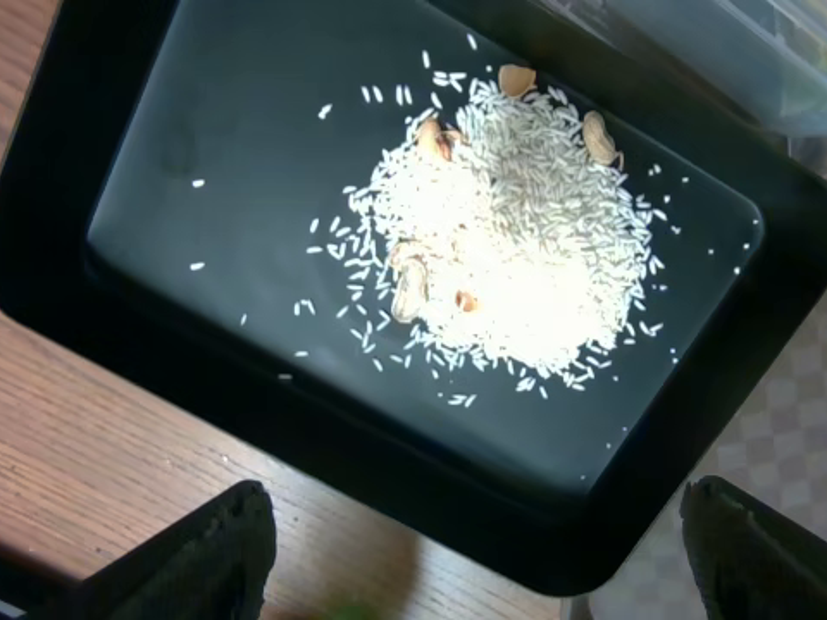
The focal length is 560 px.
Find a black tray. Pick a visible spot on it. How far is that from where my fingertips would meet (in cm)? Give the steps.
Where the fingertips would meet: pixel (469, 509), depth ≈ 9.5 cm
Black tray: pixel (517, 476), depth ≈ 25.5 cm
Ahead = object depth - fingertip depth = 25.5 - 9.5 = 16.0 cm
Right of the fingertips ≈ 2.1 cm
Down from the fingertips ≈ 4.1 cm
Distance = sqrt(ahead^2 + right^2 + down^2) = sqrt(16.0^2 + 2.1^2 + 4.1^2) = 16.6 cm
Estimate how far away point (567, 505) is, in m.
0.26
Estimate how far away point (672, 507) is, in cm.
25.6
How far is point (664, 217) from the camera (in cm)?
22.7
